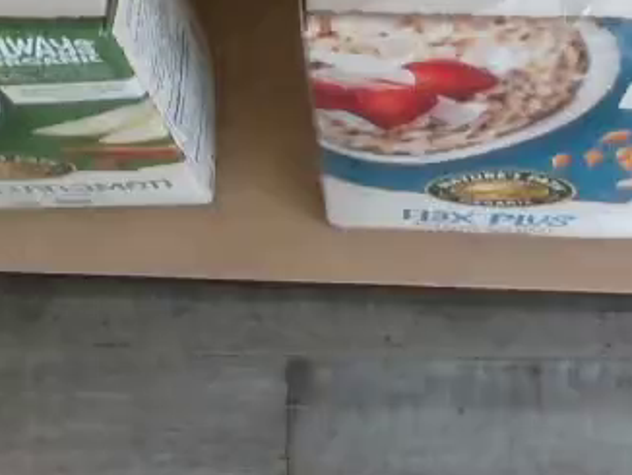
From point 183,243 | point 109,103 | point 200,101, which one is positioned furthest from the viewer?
point 183,243

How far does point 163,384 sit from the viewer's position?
21.64 inches

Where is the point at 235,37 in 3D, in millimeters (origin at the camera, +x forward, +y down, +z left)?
(490, -84, 34)

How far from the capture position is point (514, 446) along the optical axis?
537 millimetres

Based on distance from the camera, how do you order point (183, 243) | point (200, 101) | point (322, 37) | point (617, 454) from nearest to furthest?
point (322, 37), point (200, 101), point (183, 243), point (617, 454)

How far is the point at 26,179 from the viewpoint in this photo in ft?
1.37

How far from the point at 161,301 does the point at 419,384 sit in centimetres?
12.8

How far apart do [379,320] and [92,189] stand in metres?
0.17

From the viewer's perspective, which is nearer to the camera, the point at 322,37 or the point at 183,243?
the point at 322,37

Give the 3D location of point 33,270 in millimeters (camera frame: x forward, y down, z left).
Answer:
(480, 13, 116)

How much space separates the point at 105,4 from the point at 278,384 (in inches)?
11.52

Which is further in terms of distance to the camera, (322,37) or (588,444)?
(588,444)

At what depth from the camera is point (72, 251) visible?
0.48 meters

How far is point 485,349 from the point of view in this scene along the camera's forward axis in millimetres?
544

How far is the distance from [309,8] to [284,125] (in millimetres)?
205

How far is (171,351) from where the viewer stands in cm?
55.1

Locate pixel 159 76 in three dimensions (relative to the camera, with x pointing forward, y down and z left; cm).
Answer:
(34.6, -4.8, 4.6)

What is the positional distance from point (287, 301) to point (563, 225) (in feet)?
0.53

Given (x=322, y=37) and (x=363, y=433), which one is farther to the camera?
(x=363, y=433)

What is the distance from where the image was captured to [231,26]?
49.1cm

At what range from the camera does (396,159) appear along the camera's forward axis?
0.37 meters

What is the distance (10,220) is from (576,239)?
0.23 meters

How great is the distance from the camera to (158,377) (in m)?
0.55
